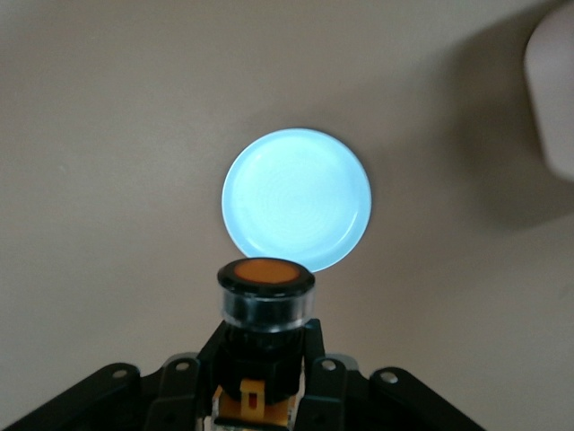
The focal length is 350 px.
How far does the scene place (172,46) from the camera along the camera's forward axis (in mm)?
405

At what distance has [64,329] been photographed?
1.681 ft

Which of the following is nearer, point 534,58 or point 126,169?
point 534,58

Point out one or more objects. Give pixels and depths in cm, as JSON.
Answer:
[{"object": "blue plate", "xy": [296, 200], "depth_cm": 44.5}, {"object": "orange switch", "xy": [265, 288], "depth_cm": 11.9}]

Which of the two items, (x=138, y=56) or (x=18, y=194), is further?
(x=18, y=194)

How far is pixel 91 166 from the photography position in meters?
0.45

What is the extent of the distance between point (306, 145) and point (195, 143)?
138mm

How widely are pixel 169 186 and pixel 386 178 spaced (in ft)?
0.92

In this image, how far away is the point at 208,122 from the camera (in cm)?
42.8

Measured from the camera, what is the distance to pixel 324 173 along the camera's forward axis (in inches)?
17.04

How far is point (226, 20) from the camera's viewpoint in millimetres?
396

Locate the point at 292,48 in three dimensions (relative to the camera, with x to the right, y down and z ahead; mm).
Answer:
(3, -199, 403)

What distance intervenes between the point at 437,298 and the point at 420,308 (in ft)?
0.09

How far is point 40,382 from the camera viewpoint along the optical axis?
0.54 metres

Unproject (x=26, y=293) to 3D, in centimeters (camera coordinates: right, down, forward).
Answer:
(-38.0, 10.6, 49.7)

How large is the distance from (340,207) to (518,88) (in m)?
0.25

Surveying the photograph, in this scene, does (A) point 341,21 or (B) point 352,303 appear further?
(B) point 352,303

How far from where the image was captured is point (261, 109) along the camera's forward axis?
16.61 inches
